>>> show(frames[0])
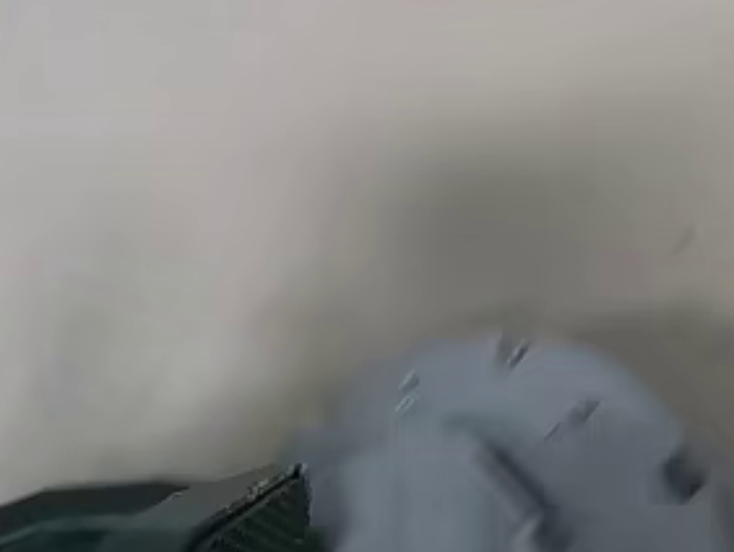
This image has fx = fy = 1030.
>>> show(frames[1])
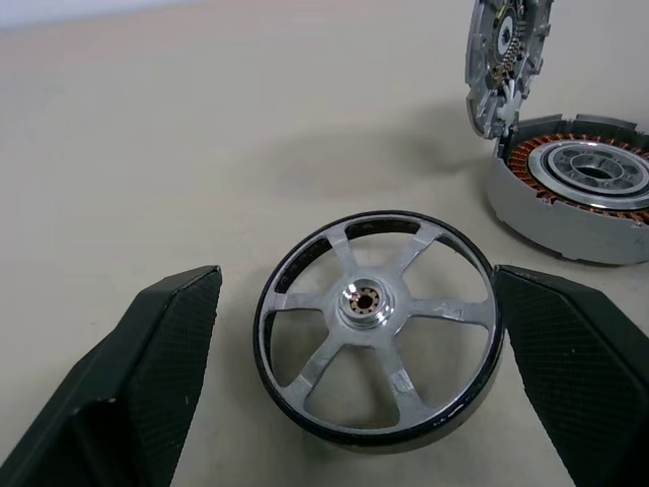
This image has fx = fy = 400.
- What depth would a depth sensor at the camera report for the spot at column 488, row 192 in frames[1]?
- 196 mm
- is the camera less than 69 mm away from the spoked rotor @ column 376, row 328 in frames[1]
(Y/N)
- N
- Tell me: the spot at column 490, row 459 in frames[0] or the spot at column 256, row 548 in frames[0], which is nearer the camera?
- The spot at column 256, row 548 in frames[0]
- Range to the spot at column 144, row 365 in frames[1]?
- 61 mm
